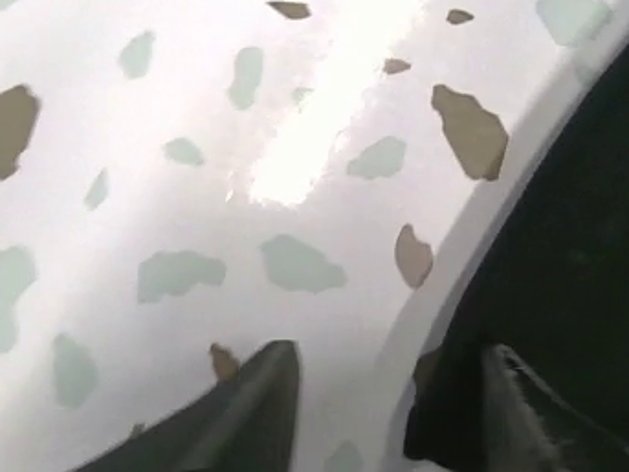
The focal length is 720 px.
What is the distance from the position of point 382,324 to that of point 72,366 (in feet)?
0.22

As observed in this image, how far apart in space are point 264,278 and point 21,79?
6.6 centimetres

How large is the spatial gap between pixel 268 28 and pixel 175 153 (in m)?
0.04

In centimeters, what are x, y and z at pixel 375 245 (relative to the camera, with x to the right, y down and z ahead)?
(1.4, 0.2, 16.5)

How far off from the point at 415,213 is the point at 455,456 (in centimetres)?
5.7

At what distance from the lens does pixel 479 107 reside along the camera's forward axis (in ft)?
0.55

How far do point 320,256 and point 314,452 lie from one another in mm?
44

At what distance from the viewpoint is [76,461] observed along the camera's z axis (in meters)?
0.16

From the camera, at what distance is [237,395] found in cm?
11.3

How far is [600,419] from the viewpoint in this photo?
0.15m

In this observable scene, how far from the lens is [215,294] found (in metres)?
0.16

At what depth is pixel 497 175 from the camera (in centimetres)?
16.6

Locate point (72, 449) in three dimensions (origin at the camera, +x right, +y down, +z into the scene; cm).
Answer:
(-5.1, 4.5, 16.1)

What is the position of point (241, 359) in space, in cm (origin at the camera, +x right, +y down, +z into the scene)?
(-1.6, 2.7, 16.3)

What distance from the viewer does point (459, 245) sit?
0.17 meters

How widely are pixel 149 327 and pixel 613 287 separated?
10.4cm

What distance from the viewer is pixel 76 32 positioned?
0.16 m

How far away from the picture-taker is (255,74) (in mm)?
164
